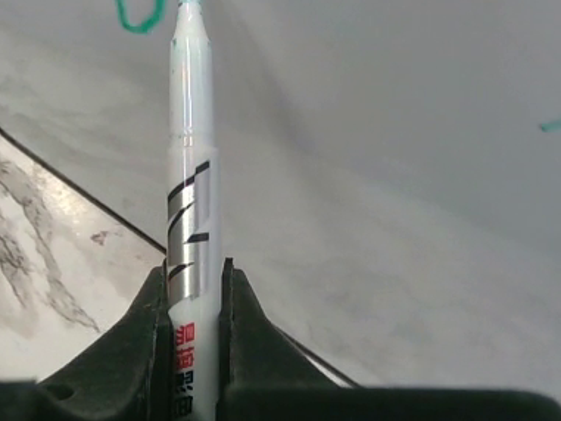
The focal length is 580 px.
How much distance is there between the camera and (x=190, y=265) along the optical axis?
0.11 metres

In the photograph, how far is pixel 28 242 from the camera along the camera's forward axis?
290 millimetres

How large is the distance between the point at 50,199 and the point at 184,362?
0.746ft

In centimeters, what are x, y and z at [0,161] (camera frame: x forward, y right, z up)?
(28.9, -14.6, 2.6)

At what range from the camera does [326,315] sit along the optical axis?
11.35 inches

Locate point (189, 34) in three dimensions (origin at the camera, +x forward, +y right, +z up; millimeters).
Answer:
(108, -17, 33)

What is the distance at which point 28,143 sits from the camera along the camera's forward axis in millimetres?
283

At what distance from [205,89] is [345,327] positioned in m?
0.20

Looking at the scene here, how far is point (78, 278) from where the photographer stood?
292mm

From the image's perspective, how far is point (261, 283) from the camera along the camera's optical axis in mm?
290

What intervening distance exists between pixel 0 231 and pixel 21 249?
14mm

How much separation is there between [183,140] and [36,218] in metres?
0.21

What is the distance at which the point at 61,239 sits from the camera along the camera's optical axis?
29.1cm

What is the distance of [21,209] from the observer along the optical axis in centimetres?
29.0

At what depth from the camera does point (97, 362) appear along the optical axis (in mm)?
84

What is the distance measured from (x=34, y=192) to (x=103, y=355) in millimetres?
229

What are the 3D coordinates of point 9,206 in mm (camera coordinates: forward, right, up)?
(290, -142, 2)
